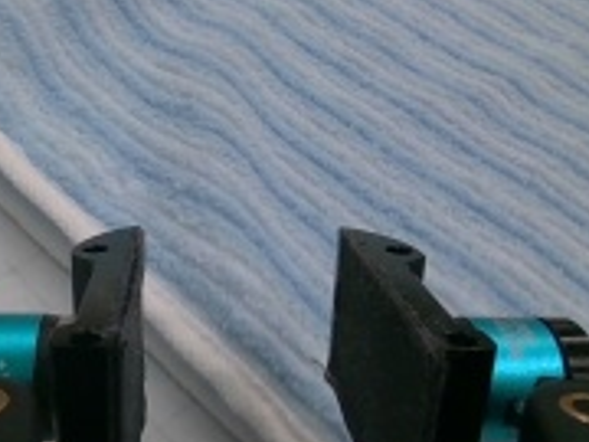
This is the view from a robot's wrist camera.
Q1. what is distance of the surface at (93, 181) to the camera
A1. about 6.6 in

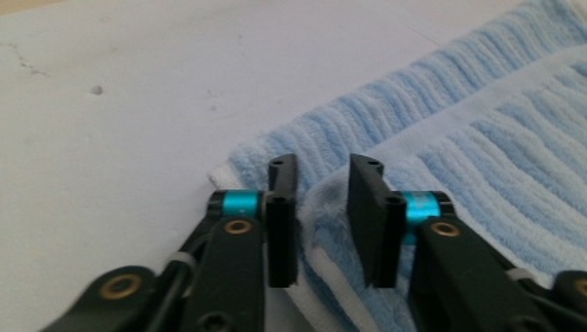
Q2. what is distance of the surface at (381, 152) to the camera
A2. about 4.7 in

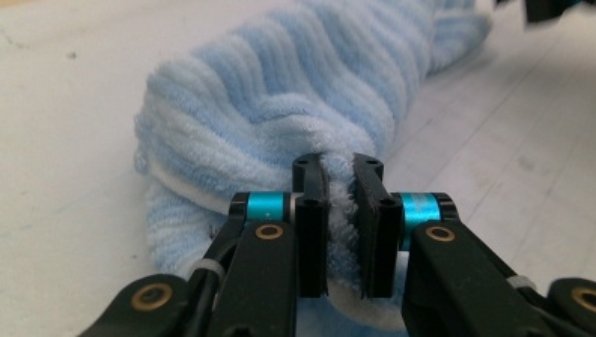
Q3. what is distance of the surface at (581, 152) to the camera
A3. about 7.4 in

